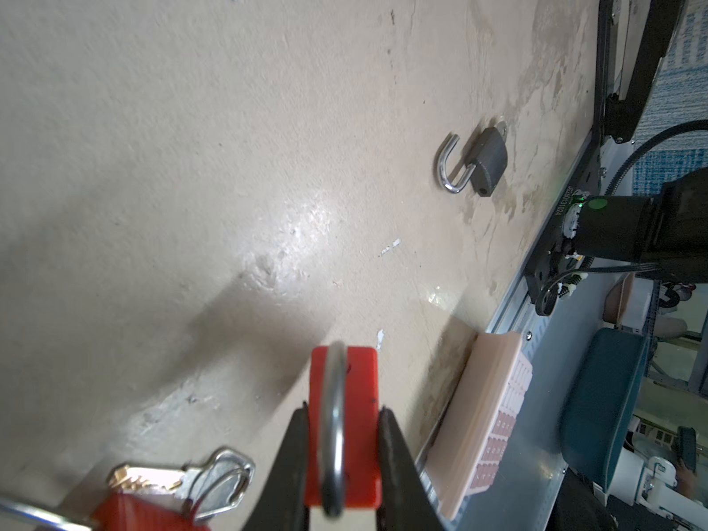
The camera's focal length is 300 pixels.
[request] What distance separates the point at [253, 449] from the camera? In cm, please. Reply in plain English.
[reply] In camera coordinates, the point at [253, 449] has a depth of 13 centimeters.
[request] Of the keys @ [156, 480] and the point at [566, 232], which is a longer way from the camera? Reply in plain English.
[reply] Between the keys @ [156, 480] and the point at [566, 232], the one lying at greater depth is the point at [566, 232].
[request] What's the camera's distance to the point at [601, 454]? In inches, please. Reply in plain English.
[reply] In camera coordinates, the point at [601, 454] has a depth of 18 inches.
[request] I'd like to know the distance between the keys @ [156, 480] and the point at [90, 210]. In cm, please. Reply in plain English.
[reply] From the keys @ [156, 480] to the point at [90, 210] it is 9 centimeters.
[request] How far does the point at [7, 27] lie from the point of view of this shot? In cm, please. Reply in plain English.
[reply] The distance between the lens and the point at [7, 27] is 6 centimeters.
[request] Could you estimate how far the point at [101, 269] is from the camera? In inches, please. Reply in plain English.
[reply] From the viewpoint of this photo, the point at [101, 269] is 3 inches away.
